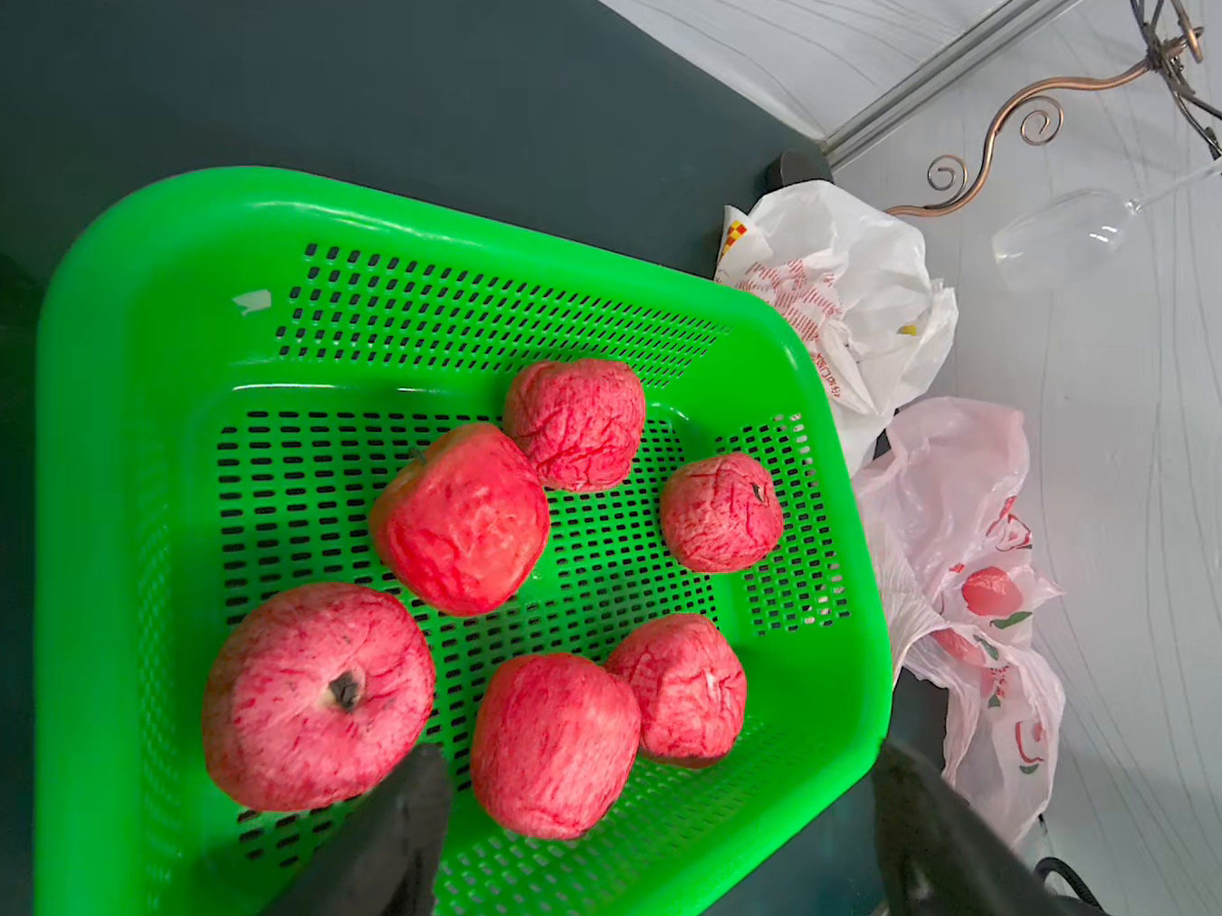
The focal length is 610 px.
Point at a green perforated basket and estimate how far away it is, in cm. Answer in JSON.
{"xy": [88, 476], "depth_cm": 14.9}
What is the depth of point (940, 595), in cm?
56.1
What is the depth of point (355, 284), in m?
0.24
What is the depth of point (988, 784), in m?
0.54
